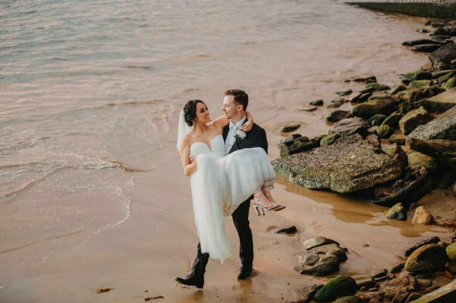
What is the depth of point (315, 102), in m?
12.60
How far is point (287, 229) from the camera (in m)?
6.53
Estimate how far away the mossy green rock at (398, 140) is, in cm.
894.5
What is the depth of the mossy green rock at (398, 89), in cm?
1257.0
